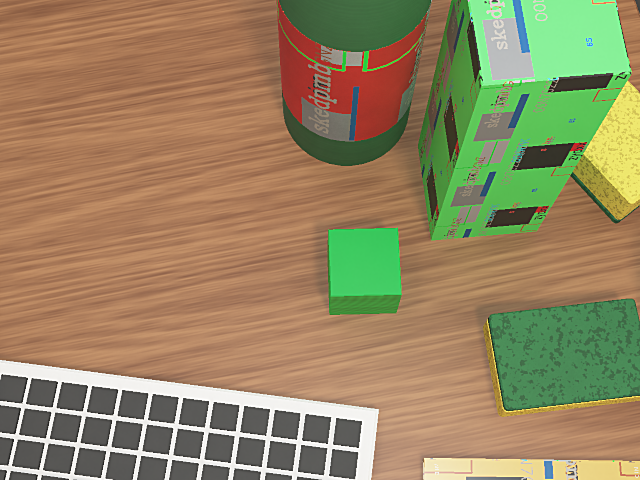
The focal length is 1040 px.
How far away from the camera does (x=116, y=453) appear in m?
0.627

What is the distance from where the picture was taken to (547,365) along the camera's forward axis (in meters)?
0.637

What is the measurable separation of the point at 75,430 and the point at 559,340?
0.302 metres

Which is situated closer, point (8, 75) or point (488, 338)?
point (488, 338)

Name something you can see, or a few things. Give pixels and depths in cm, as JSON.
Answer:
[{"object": "sponge", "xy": [564, 356], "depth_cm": 63.9}]

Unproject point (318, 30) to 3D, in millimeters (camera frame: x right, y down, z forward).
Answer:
(-1, -111, 552)

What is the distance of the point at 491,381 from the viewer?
0.661 m

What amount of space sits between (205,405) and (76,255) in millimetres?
138

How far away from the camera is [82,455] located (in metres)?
0.626

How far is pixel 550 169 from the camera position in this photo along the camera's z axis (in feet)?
1.942

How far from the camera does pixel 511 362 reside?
2.091 ft

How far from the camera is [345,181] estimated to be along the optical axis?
0.706m

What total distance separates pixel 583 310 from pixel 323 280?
167 mm

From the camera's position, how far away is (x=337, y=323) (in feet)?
2.206

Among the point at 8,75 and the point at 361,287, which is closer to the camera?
the point at 361,287

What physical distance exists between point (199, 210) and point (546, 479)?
282 mm

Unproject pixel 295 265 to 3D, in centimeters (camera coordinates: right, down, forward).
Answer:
(-1.6, 1.7, 68.5)

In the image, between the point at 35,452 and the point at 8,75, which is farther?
the point at 8,75
